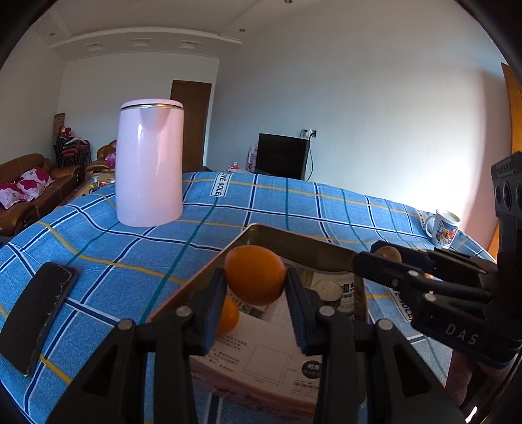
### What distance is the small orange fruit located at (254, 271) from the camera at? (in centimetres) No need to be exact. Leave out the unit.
11

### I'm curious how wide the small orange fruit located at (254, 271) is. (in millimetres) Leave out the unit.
35

